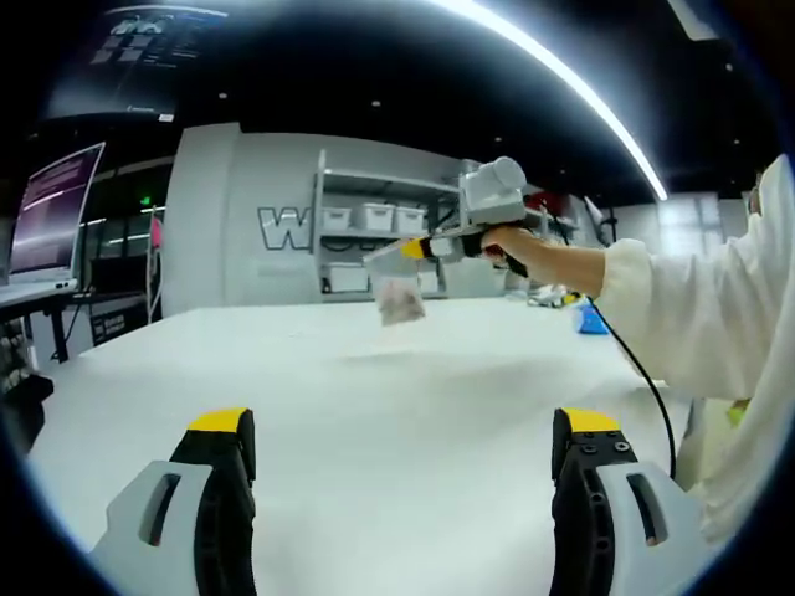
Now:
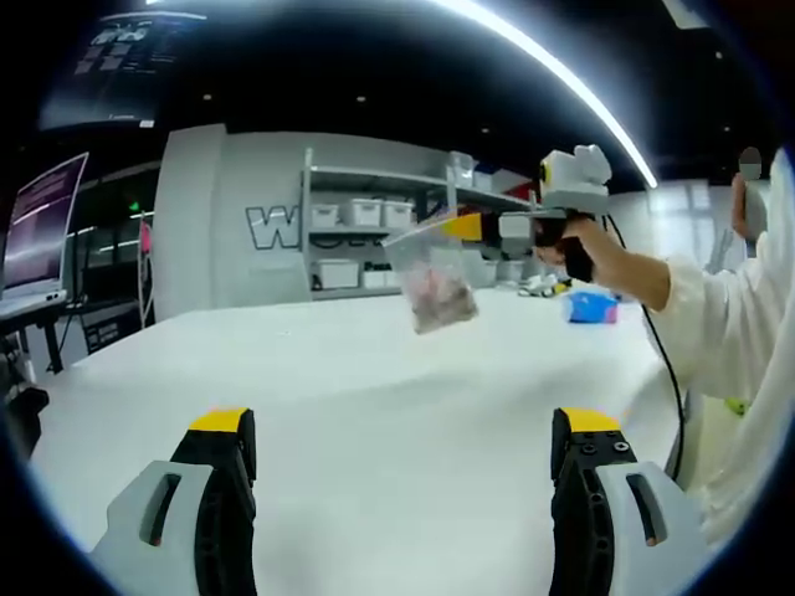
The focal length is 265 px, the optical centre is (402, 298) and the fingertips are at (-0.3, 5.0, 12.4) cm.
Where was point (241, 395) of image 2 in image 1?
[242, 394]
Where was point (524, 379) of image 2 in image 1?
[526, 383]
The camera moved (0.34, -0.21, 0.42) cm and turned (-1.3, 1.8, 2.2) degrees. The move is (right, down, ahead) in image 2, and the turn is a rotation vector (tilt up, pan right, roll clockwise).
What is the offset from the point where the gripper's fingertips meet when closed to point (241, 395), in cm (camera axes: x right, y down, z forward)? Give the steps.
Same point in image 1: (242, 394)
Lens distortion: too large to triangulate
Estimated depth ≈ 23.4 cm
Right of the camera ≈ -17.5 cm
Down from the camera ≈ 10.5 cm
Offset = (right, down, depth) − fingertips = (-17.5, 10.5, 23.4) − (-0.3, 5.0, 12.4) = (-17.2, 5.5, 11.0) cm
Between the fingers? no
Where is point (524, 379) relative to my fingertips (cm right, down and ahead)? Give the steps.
Same point in image 1: (526, 383)
Lens distortion: too large to triangulate
Estimated depth ≈ 27.0 cm
Right of the camera ≈ 14.0 cm
Down from the camera ≈ 9.2 cm
Offset = (right, down, depth) − fingertips = (14.0, 9.2, 27.0) − (-0.3, 5.0, 12.4) = (14.3, 4.2, 14.6) cm
Between the fingers? no
